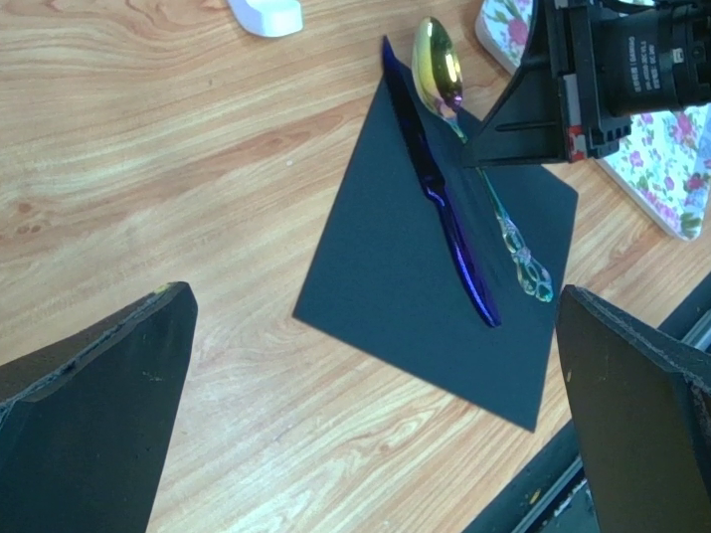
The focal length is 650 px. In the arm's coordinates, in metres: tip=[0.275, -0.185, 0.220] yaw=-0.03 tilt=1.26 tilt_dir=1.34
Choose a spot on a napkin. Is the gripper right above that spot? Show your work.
Napkin: at (502, 354)
Going straight down, the gripper lands at: (152, 373)
Error right in the image: about 0.235 m
Error up in the image: about 0.027 m
Image right, in the arm's axes = (cos(yaw), sin(yaw)) = (cos(-0.03), sin(-0.03)) = (1.000, -0.030)
Image up, in the arm's axes = (-sin(yaw), cos(yaw)) = (0.030, 1.000)
Move = error right * image right + error up * image up = 0.235 * (1.000, -0.030) + 0.027 * (0.030, 1.000) = (0.236, 0.020) m
Goal = tip + move = (0.275, -0.185) + (0.236, 0.020) = (0.511, -0.165) m
Length of the move = sqrt(0.236^2 + 0.020^2) = 0.237 m
Lined up (within 0.02 m)? 0.237 >= 0.02, so no
